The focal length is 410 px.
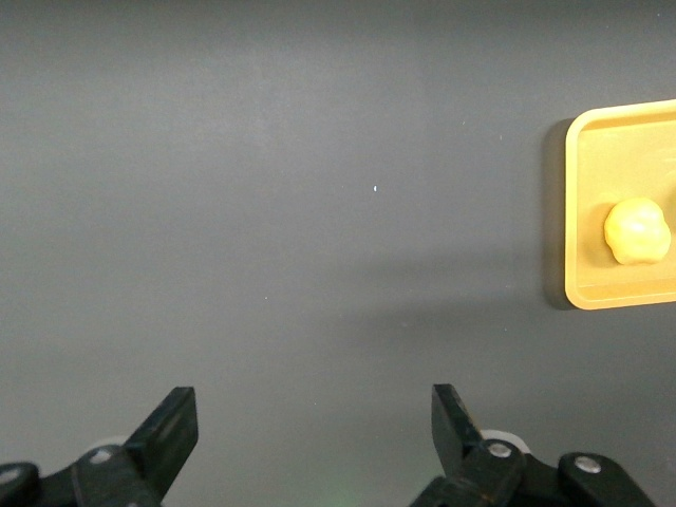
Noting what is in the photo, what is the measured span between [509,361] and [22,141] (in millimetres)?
752

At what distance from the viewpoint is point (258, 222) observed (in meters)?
0.568

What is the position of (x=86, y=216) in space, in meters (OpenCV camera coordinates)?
(-0.358, -0.059, 0.570)

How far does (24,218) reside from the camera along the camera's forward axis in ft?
1.876

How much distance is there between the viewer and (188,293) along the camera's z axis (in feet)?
1.943

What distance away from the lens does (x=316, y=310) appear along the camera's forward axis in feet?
1.952

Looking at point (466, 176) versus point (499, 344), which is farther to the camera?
point (499, 344)

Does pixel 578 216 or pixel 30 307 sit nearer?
pixel 578 216

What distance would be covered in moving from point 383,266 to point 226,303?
0.767 feet

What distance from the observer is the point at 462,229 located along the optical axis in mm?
565

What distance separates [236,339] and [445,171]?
1.257ft

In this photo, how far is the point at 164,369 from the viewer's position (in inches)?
24.41

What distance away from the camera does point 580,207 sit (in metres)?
0.553

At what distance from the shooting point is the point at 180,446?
13.7cm

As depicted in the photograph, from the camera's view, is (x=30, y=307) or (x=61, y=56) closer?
(x=61, y=56)

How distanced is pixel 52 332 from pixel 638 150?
2.847 ft

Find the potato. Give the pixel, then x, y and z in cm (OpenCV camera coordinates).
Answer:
[637, 230], at (37.2, -3.4, 51.0)

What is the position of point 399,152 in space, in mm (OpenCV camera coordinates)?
(78, -140, 544)
